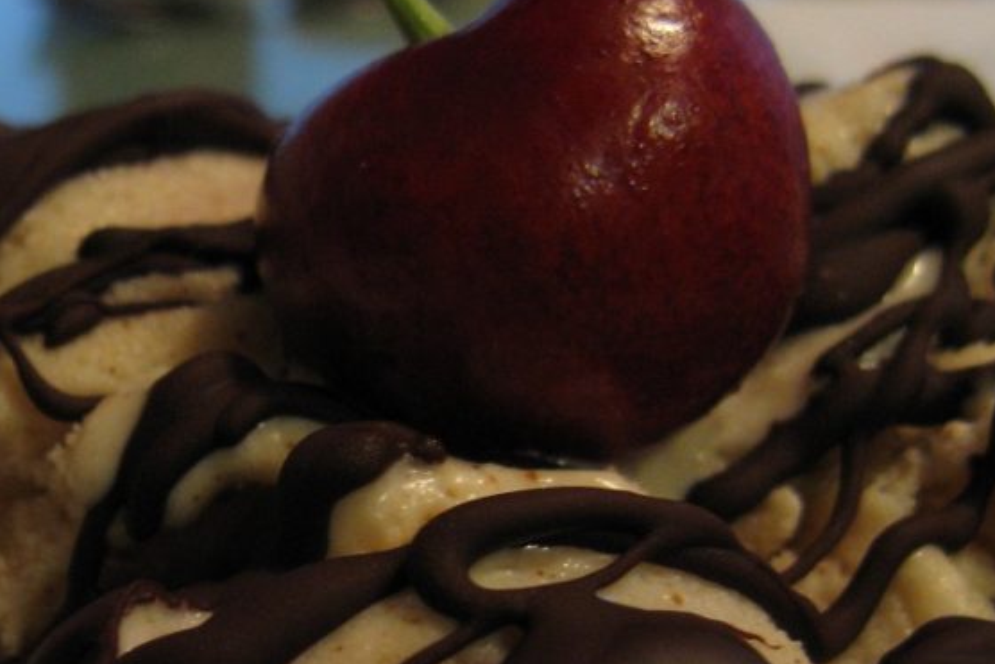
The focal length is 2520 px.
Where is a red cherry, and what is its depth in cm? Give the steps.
Location: (550, 212)
Endpoints: (290, 340), (791, 90)
Size in the image = √((791 - 290)² + (340 - 90)²) = 560 px
Physical size ≈ 2.5 cm
Depth = focal length · physical size / size in the image = 2520 · 2.5 / 560 = 11.2 cm
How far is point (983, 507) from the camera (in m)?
0.120
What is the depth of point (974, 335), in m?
0.125
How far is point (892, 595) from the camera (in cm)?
11.7
